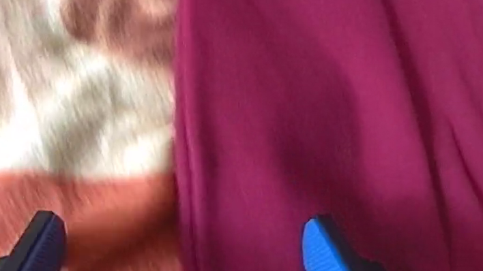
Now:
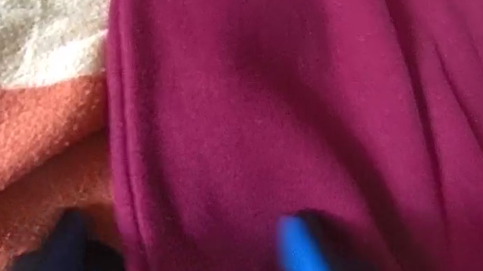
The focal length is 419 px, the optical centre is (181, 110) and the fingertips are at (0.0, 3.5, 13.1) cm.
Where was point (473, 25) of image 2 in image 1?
out of view
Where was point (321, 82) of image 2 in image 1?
[354, 174]
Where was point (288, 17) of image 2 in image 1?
[326, 117]
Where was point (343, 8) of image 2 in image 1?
[372, 100]
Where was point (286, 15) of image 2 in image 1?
[325, 115]
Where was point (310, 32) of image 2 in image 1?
[345, 128]
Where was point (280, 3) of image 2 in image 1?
[319, 102]
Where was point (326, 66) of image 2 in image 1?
[358, 159]
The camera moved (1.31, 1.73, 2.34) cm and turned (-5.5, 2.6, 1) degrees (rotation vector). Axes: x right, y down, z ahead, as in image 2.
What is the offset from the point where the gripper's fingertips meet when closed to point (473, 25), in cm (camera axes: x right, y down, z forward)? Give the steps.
Same point in image 1: out of view, so can't triangulate
Estimated depth ≈ 17.0 cm
Right of the camera ≈ 14.7 cm
Down from the camera ≈ -4.3 cm
From the fingertips = (right, down, depth) - fingertips = (14.7, -4.3, 17.0) - (0.0, 3.5, 13.1) = (14.7, -7.8, 3.9) cm
Between the fingers? no
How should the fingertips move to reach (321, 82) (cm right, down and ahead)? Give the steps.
Same point in image 1: (354, 174)
Lens distortion: too large to triangulate
Estimated depth ≈ 13.6 cm
Right of the camera ≈ 4.7 cm
Down from the camera ≈ -1.0 cm
From the fingertips = (right, down, depth) - fingertips = (4.7, -1.0, 13.6) - (0.0, 3.5, 13.1) = (4.7, -4.5, 0.5) cm
Between the fingers? no
